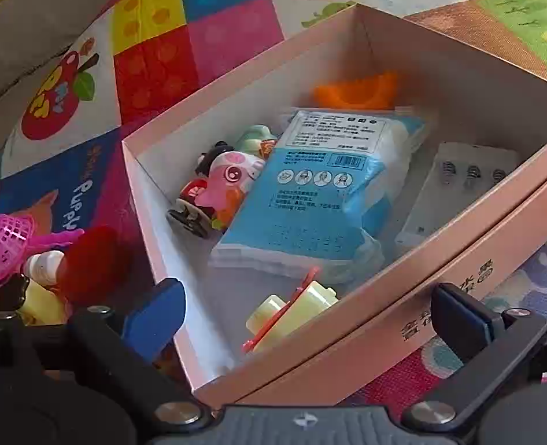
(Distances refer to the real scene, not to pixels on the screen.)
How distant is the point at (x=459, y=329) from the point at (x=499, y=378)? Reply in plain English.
A straight line from the point at (x=499, y=378) to the point at (x=459, y=329) would be 4.0 centimetres long.
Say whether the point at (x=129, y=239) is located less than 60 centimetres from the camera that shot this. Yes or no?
Yes.
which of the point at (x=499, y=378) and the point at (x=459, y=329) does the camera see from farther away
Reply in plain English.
Comparing how far the point at (x=499, y=378) and the point at (x=459, y=329) are from the camera, the farther is the point at (x=459, y=329).
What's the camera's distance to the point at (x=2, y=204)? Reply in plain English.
Measured from the camera, the point at (x=2, y=204) is 45.2 centimetres away.
